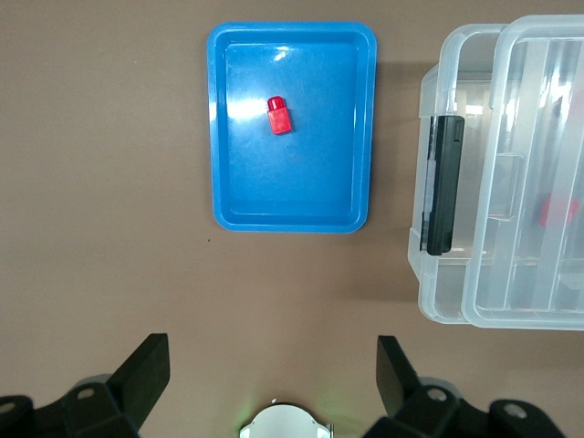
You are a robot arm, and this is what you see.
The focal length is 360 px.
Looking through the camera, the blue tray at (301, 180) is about 61.7 centimetres away.
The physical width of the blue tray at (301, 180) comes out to 26.3 centimetres.
